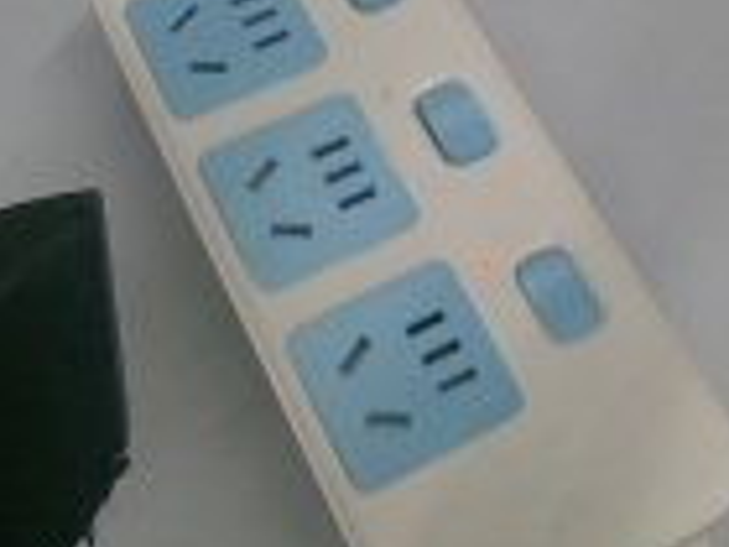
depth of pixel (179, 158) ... 23 centimeters
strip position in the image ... (408, 263)
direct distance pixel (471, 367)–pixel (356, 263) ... 3 centimeters
